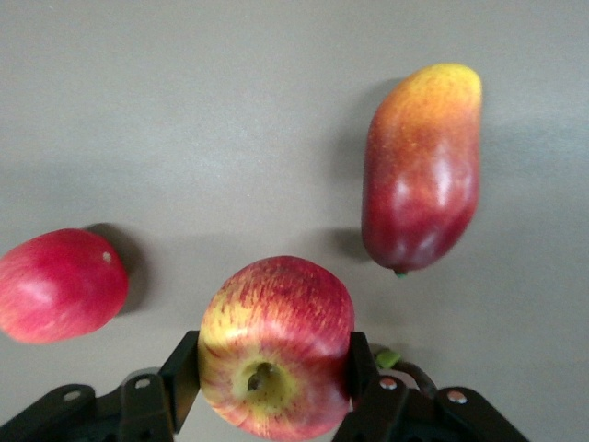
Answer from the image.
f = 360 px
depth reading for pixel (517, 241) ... 24 cm
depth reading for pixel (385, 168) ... 20 cm
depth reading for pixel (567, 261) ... 24 cm
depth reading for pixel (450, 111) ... 18 cm
